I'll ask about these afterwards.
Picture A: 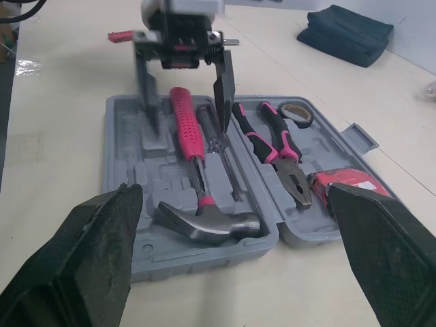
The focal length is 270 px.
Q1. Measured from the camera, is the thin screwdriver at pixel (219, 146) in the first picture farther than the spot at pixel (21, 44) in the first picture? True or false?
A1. false

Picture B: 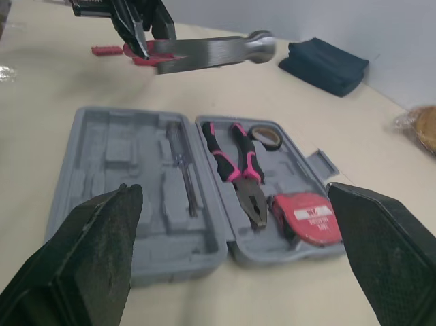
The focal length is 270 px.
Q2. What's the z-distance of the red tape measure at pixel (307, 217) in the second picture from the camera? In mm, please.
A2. 236

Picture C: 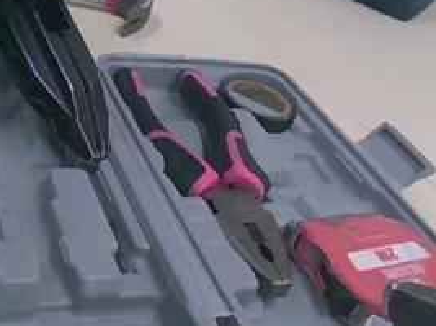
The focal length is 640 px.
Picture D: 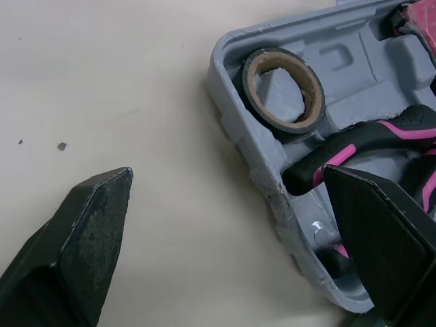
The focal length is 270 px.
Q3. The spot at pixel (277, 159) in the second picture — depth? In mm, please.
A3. 316

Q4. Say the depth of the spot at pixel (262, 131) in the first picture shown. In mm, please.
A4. 292

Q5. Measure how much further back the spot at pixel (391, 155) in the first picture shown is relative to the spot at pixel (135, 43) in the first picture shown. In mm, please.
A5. 106

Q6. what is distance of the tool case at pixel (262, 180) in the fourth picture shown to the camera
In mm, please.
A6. 107

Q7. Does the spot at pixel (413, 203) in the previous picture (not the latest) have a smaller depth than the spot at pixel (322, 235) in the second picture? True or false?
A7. false

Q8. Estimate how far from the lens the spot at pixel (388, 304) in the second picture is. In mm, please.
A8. 67

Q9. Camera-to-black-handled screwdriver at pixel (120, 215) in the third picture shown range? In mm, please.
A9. 243

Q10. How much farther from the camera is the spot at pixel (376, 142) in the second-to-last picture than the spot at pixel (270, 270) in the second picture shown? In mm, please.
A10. 143

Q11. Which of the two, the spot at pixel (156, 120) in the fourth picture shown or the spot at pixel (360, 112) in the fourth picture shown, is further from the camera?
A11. spot at pixel (360, 112) in the fourth picture shown

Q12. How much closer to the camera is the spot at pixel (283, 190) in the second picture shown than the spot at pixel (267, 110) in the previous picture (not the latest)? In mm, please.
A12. 102

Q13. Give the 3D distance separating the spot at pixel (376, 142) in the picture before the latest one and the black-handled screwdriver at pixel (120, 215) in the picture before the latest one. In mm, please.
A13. 162

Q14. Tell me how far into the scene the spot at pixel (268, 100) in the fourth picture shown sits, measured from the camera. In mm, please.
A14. 112

